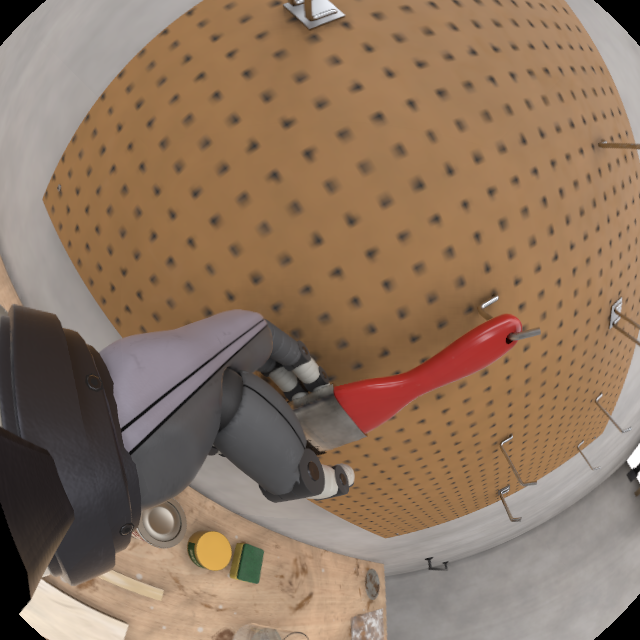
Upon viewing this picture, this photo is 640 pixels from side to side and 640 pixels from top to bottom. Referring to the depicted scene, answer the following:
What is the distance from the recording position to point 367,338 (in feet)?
0.62

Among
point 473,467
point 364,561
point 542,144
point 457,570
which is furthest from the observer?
point 457,570

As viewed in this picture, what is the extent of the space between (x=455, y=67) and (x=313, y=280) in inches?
7.51

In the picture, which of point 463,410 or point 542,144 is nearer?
point 542,144

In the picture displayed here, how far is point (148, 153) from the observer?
0.422 feet

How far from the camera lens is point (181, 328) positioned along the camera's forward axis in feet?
0.25

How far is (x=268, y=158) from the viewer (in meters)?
0.14

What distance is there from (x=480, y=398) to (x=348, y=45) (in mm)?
322

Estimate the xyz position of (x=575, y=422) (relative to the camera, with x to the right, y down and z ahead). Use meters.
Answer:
(0.443, 0.178, 0.252)

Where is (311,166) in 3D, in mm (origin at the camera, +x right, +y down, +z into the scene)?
(-5, -94, 137)

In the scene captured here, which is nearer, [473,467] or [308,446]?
[308,446]

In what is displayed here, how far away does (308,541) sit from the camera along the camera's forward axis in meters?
0.55

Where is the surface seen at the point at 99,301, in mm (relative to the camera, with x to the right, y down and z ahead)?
(-222, -19, 187)

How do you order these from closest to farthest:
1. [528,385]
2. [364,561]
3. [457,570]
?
[528,385]
[364,561]
[457,570]

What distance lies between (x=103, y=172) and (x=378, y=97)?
0.22m

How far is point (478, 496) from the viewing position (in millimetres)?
348

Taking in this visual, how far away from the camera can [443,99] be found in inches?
4.20

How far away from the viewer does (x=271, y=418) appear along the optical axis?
0.243 ft

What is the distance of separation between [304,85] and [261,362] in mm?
165

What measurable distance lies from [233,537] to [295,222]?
0.63 m

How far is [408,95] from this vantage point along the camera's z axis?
0.11 meters

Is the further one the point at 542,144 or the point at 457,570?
the point at 457,570

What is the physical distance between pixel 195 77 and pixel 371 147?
136 mm
